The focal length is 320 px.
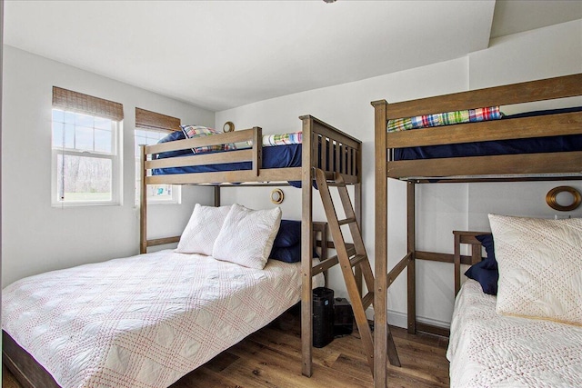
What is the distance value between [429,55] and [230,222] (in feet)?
7.48

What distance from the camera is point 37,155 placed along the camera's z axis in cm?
260

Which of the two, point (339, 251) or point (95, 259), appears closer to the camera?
point (339, 251)

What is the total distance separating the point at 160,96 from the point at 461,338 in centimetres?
352

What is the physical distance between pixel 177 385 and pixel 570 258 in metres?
2.36

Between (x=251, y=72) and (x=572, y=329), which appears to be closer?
(x=572, y=329)

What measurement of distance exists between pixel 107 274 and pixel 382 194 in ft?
6.90

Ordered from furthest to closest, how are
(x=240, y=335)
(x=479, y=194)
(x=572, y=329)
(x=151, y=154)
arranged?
1. (x=151, y=154)
2. (x=479, y=194)
3. (x=240, y=335)
4. (x=572, y=329)

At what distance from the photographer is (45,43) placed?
7.89ft

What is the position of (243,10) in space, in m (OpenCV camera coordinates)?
(-0.30, -1.15, 1.99)

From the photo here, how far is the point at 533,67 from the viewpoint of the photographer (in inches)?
93.0

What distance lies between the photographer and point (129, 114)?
3238mm

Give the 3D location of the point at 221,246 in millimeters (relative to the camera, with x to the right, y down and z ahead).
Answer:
(-646, 490, 2957)

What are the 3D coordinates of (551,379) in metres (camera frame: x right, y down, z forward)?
(0.93, 0.66, 1.14)

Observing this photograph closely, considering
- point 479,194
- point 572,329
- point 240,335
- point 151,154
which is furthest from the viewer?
point 151,154

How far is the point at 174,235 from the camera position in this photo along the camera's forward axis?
3.75 m

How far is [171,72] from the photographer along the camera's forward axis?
9.52 feet

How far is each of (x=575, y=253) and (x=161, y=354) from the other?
2175mm

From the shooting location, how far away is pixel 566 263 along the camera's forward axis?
1.60m

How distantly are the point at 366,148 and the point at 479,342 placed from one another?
197 centimetres

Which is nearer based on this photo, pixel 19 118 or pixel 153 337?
pixel 153 337

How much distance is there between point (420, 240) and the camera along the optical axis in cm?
283

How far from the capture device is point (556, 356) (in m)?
1.28
